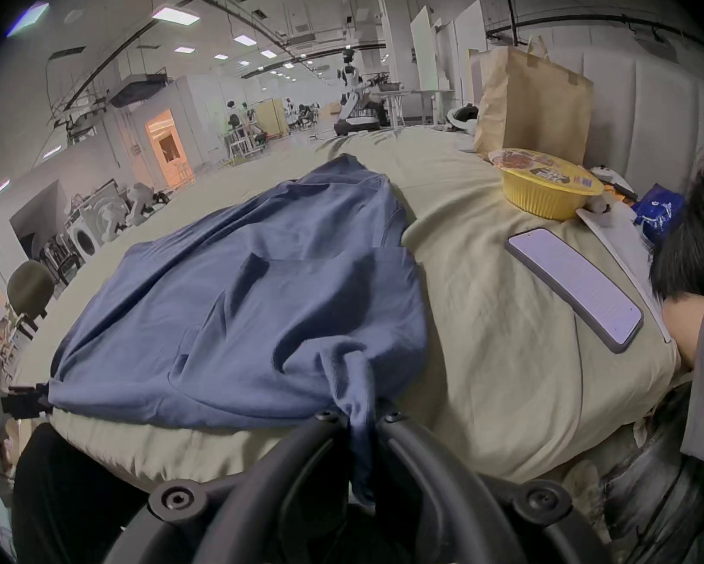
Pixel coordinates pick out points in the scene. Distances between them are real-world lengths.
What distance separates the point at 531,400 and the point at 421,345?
8.1 centimetres

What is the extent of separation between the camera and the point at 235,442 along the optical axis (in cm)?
12.3

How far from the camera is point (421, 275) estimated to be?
210 mm

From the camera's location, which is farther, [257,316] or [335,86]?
[335,86]

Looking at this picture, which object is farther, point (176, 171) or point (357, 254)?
point (176, 171)

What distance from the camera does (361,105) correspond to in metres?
3.439

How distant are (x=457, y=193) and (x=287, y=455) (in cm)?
37.0

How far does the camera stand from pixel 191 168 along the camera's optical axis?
560.5 cm

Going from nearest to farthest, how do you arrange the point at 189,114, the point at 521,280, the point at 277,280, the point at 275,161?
the point at 521,280, the point at 277,280, the point at 275,161, the point at 189,114

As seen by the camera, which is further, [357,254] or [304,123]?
[304,123]

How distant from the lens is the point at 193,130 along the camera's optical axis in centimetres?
499.8

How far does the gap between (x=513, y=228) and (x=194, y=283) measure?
1.306 feet

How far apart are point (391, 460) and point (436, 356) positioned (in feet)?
0.312

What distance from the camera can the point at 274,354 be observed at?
0.152m

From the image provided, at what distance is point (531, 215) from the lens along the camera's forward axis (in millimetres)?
268

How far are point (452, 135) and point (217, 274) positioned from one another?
31.71 inches

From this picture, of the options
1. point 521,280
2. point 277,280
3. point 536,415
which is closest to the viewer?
point 536,415

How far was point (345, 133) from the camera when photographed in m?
3.464

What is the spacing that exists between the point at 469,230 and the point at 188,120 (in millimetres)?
7769

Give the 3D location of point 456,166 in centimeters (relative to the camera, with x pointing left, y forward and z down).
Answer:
(-20.4, 42.7, -23.1)

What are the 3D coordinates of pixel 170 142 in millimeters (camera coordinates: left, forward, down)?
(5056, 4974, -3995)

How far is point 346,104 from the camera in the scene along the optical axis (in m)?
3.309

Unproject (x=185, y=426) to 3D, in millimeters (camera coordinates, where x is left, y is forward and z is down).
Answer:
(125, 134, 104)
